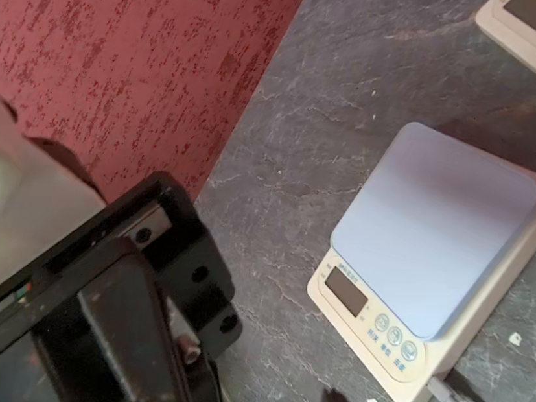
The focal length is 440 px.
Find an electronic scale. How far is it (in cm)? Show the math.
Pixel: (435, 250)
Edge pixels: (365, 366), (487, 152)
Apparent size = sqrt((487 - 365)^2 + (366 - 152)^2) = 246 px
True size ≈ 17.3 cm
Distance from the camera = focal length * true size / apparent size = 440 * 17.3 / 246 = 30.9 cm
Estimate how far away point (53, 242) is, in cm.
14.4
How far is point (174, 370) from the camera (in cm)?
11.1
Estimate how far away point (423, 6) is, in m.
0.459
